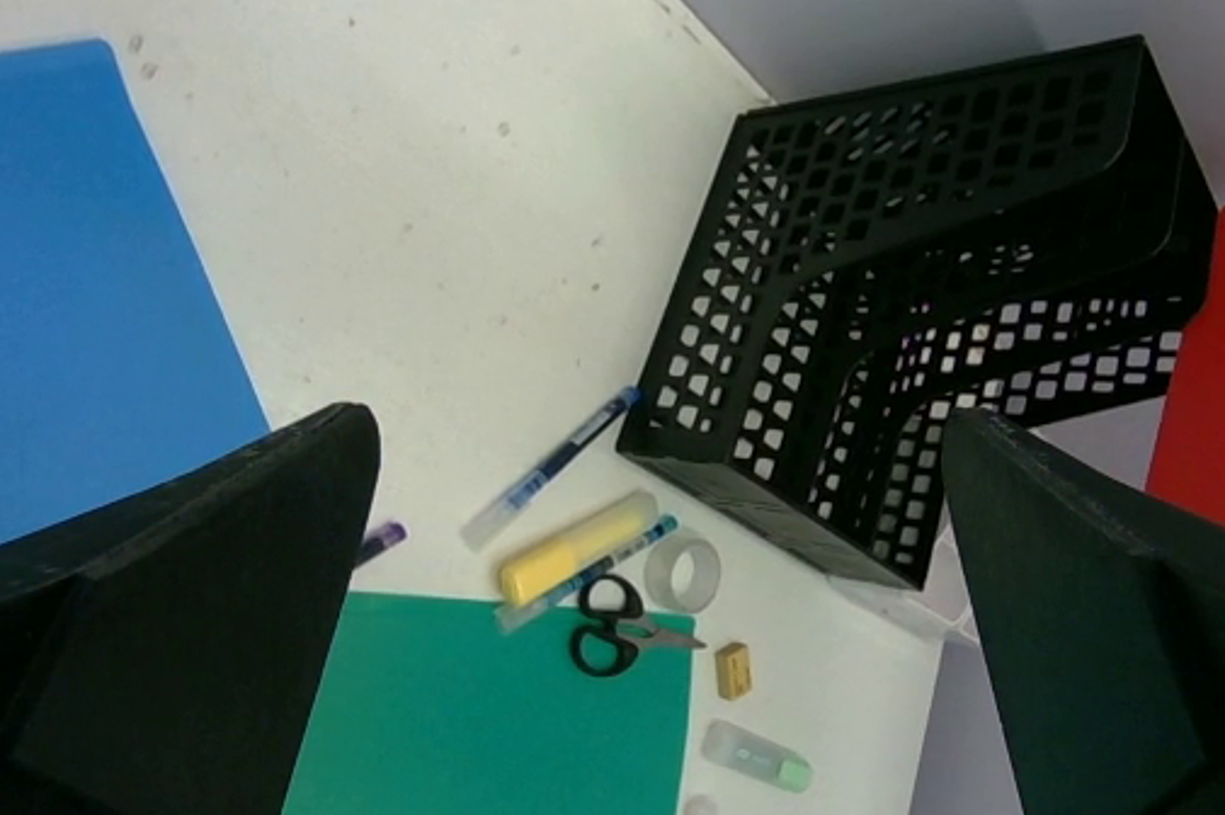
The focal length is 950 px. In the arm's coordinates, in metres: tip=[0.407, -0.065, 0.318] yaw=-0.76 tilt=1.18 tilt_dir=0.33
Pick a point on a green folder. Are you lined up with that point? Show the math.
Green folder: at (464, 762)
Going straight down, the gripper lands at: (61, 406)
Offset right in the image ≈ 0.190 m
Offset up in the image ≈ -0.187 m
Image right, in the arm's axes = (cos(yaw), sin(yaw)) = (cos(-0.76), sin(-0.76)) = (0.725, -0.689)
Image up, in the arm's axes = (-sin(yaw), cos(yaw)) = (0.689, 0.725)
Move = offset right × image right + offset up × image up = 0.190 × (0.725, -0.689) + (-0.187) × (0.689, 0.725) = (0.009, -0.266) m
New position = tip + move = (0.407, -0.065) + (0.009, -0.266) = (0.416, -0.331) m
Distance to move = √(0.009² + (-0.266)²) = 0.266 m
Lined up (within 0.02 m)? 0.266 ≥ 0.02, so no
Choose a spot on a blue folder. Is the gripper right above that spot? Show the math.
Blue folder: at (76, 362)
Going straight down, the gripper lands at: (61, 406)
Offset right in the image ≈ 0.005 m
Offset up in the image ≈ 0.017 m
Image right, in the arm's axes = (cos(yaw), sin(yaw)) = (cos(-0.76), sin(-0.76)) = (0.725, -0.689)
Image up, in the arm's axes = (-sin(yaw), cos(yaw)) = (0.689, 0.725)
Move = offset right × image right + offset up × image up = 0.005 × (0.725, -0.689) + 0.017 × (0.689, 0.725) = (0.015, 0.009) m
New position = tip + move = (0.407, -0.065) + (0.015, 0.009) = (0.422, -0.056) m
Distance to move = √(0.015² + 0.009²) = 0.017 m
Lined up (within 0.02 m)? 0.017 < 0.02, so yes
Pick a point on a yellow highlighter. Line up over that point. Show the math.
Yellow highlighter: at (551, 561)
Going straight down, the gripper lands at: (61, 406)
Offset right in the image ≈ 0.236 m
Offset up in the image ≈ -0.087 m
Image right, in the arm's axes = (cos(yaw), sin(yaw)) = (cos(-0.76), sin(-0.76)) = (0.725, -0.689)
Image up, in the arm's axes = (-sin(yaw), cos(yaw)) = (0.689, 0.725)
Move = offset right × image right + offset up × image up = 0.236 × (0.725, -0.689) + (-0.087) × (0.689, 0.725) = (0.111, -0.226) m
New position = tip + move = (0.407, -0.065) + (0.111, -0.226) = (0.518, -0.291) m
Distance to move = √(0.111² + (-0.226)²) = 0.252 m
Lined up before moving (within 0.02 m)? 0.252 ≥ 0.02, so no
